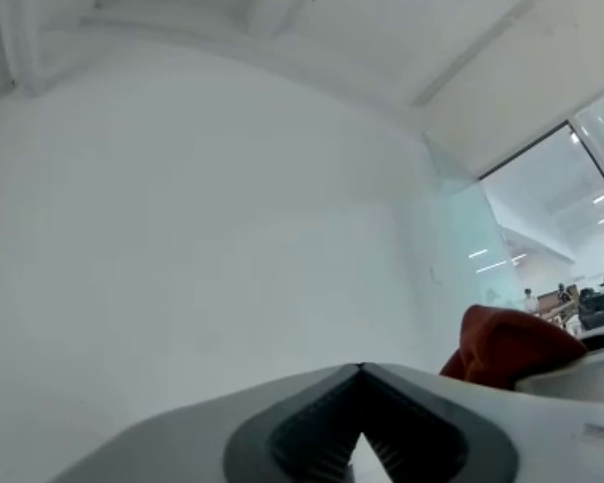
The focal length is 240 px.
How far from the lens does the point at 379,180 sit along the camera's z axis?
3.780ft

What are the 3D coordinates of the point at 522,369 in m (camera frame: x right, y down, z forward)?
(0.144, 0.088, 0.106)

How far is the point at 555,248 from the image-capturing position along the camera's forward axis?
2824 millimetres

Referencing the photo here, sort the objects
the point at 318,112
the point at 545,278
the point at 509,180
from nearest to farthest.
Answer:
1. the point at 318,112
2. the point at 509,180
3. the point at 545,278

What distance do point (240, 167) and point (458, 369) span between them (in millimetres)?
875

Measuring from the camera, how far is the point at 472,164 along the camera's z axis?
6.398 feet

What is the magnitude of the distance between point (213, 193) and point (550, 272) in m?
5.548

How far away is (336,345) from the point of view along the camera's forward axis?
2.346ft

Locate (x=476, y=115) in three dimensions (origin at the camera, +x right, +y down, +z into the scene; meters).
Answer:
(1.641, -1.286, 1.811)

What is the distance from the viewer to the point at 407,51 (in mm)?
1766

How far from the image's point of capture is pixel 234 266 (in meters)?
0.713

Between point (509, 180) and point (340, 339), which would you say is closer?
point (340, 339)

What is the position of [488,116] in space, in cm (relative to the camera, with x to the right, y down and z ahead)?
(171.7, -124.2, 171.3)

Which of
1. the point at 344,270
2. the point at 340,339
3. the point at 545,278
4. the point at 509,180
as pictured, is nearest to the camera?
the point at 340,339

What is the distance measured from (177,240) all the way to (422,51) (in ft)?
8.293

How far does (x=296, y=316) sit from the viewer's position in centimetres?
71.4

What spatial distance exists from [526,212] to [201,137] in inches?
149.30

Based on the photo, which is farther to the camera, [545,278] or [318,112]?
[545,278]

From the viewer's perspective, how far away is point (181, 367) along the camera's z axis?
55.2 centimetres

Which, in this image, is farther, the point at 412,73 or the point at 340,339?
the point at 412,73

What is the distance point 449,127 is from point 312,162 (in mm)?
1991

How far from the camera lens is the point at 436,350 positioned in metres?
0.841

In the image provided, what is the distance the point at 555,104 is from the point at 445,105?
108.9 cm
